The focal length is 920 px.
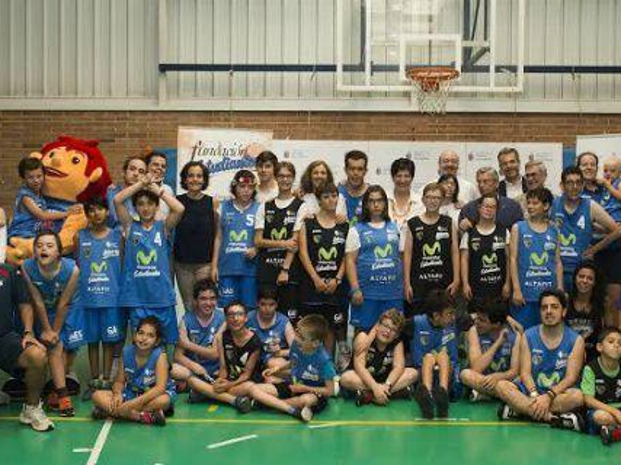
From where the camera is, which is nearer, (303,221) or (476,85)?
(303,221)

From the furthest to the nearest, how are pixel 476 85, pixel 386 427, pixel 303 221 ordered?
pixel 476 85 → pixel 303 221 → pixel 386 427

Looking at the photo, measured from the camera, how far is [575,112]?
11034 mm

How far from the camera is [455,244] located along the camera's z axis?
7.13m

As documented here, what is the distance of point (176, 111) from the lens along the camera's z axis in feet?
36.9

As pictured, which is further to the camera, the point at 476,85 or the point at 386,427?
the point at 476,85

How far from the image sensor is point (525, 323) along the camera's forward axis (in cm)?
702

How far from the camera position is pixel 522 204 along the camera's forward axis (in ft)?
25.0

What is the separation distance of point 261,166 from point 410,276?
59.4 inches

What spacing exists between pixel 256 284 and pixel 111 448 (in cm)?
215

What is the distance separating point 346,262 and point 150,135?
489cm

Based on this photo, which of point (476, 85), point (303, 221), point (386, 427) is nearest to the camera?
point (386, 427)

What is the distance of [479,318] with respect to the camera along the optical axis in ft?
22.2

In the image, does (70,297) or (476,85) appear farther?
(476,85)

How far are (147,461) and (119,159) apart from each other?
21.2ft

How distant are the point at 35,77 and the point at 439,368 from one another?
710 centimetres

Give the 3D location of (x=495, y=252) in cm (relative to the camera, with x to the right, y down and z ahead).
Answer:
(143, 15, 711)

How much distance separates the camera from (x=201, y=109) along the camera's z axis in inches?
441

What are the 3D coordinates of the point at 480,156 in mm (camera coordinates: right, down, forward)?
(2038, -915, 10981)

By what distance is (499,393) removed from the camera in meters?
6.28

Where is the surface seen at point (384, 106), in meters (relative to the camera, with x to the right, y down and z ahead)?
(0.89, -1.52, 11.09)

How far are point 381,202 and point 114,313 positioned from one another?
85.0 inches

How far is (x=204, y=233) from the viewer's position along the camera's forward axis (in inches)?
288
